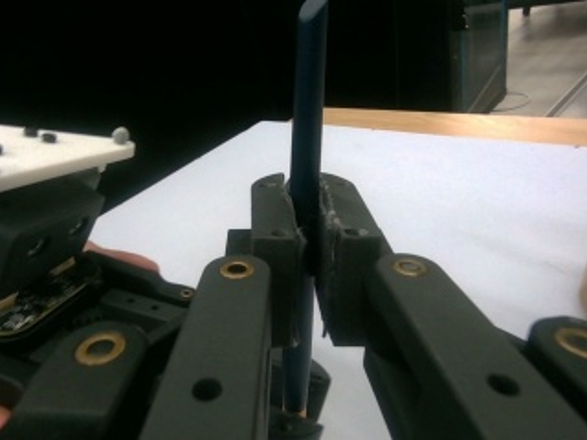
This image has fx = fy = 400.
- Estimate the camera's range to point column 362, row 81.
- 1.419 metres
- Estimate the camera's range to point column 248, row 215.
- 0.384 metres
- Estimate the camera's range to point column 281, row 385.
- 0.136 metres
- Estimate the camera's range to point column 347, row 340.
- 0.086 metres
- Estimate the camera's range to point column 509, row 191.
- 0.317 metres
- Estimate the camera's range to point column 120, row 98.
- 1.101 metres
